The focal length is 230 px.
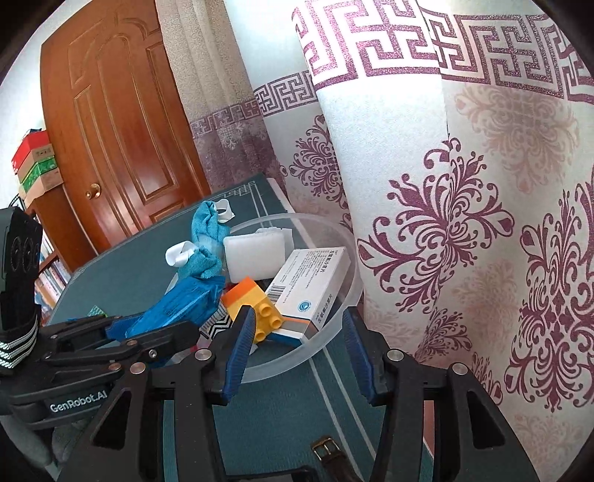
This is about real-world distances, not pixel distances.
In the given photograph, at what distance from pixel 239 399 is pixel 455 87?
268 mm

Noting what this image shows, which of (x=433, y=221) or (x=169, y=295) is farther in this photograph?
(x=169, y=295)

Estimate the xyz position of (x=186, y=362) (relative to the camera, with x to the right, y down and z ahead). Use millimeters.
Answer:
(-42, 42, 71)

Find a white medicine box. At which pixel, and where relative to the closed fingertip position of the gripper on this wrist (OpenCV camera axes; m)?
(316, 281), offset (0.015, -0.010, 0.067)

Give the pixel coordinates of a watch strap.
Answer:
(327, 452)

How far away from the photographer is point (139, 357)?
0.089m

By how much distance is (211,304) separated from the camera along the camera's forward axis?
0.151 metres

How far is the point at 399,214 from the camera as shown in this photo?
0.343 ft

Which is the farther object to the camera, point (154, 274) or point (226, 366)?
point (154, 274)

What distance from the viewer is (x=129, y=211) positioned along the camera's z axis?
824 mm

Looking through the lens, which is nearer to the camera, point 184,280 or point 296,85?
point 184,280

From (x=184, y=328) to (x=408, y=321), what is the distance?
0.154m

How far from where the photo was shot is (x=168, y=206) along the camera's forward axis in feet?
2.904

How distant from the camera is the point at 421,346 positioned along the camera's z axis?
0.581 ft

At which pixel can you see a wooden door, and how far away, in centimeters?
(118, 129), 63.9 centimeters

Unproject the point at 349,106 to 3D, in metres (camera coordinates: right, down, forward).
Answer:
(0.023, -0.064, 0.085)

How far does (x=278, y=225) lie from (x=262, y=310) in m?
0.168

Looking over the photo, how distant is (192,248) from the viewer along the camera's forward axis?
19.8 cm

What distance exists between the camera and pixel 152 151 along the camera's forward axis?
29.51 inches

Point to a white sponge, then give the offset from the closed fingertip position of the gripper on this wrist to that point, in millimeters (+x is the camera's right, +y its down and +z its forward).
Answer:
(254, 255), offset (-44, -32, 94)

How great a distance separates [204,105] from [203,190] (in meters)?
0.502
